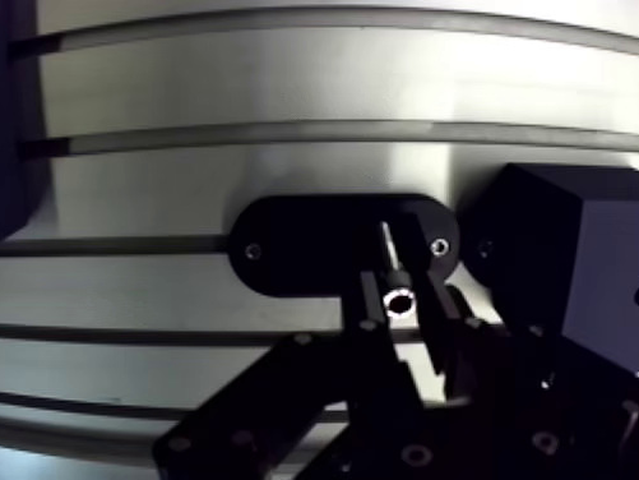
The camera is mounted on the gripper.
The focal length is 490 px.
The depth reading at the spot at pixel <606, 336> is 0.163 meters.
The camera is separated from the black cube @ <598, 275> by 0.154 meters.
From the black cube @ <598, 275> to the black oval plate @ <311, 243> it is 0.118 meters.
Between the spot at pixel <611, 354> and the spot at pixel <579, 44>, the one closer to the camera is the spot at pixel <611, 354>.
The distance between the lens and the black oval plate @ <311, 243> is 0.211 meters.
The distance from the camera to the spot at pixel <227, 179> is 0.213 meters.
